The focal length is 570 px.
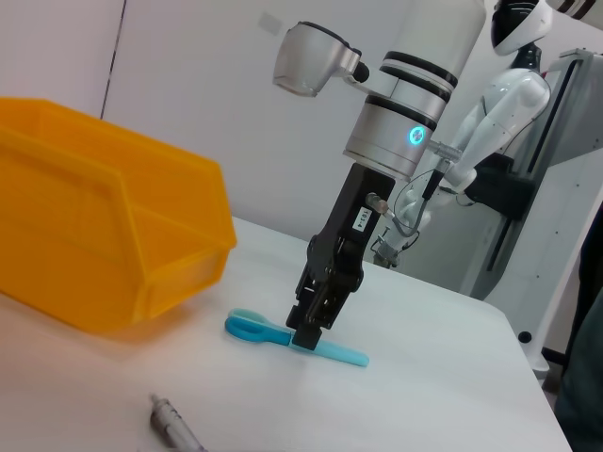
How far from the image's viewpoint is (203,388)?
1.224 ft

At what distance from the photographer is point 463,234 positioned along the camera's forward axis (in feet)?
7.181

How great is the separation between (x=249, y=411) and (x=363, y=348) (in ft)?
0.534

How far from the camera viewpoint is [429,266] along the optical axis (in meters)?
2.238

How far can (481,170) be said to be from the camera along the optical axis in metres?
1.884

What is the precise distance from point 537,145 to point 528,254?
14.16 inches

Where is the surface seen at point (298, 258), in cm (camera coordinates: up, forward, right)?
(-3.7, 69.3, 0.4)

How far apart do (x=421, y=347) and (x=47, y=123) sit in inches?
15.57

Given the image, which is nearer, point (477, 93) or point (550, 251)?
point (550, 251)

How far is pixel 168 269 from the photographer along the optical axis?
383 mm

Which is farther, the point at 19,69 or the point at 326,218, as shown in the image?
the point at 326,218

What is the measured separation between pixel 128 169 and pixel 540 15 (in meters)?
1.734

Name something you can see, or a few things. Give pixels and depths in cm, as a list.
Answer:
- blue scissors (255,328): 45.7 cm
- yellow trash bin (86,255): 37.4 cm

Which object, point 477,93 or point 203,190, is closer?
point 203,190

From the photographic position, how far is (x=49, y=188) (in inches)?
14.60

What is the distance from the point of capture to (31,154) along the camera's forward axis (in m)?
0.366

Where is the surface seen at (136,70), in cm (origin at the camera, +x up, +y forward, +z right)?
(21.7, 79.1, -21.7)

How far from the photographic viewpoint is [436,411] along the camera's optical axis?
1.429 feet
